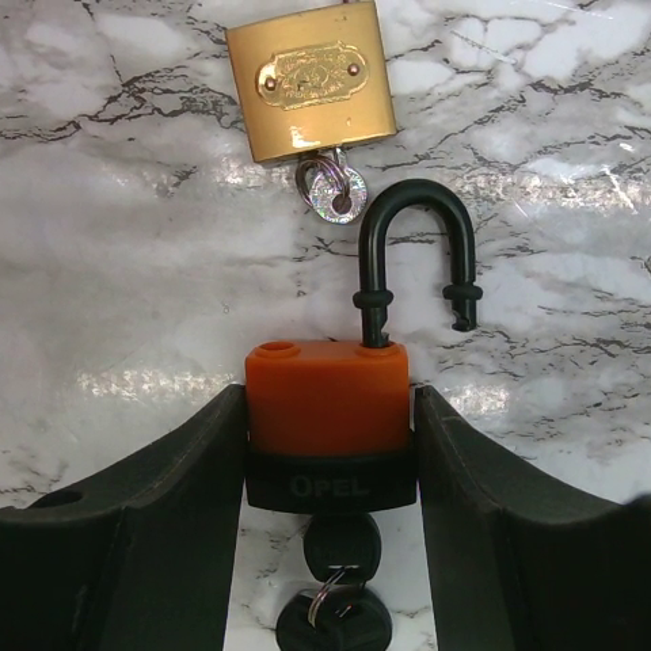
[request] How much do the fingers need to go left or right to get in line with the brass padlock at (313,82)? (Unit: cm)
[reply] 0.4 centimeters left
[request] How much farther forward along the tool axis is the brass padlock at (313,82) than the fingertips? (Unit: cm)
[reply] 4.6 centimeters
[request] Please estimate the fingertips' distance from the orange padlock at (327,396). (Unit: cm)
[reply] 1.6 centimeters
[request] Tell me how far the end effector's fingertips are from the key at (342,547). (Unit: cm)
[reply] 4.3 centimeters
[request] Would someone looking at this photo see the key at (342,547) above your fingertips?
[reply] no
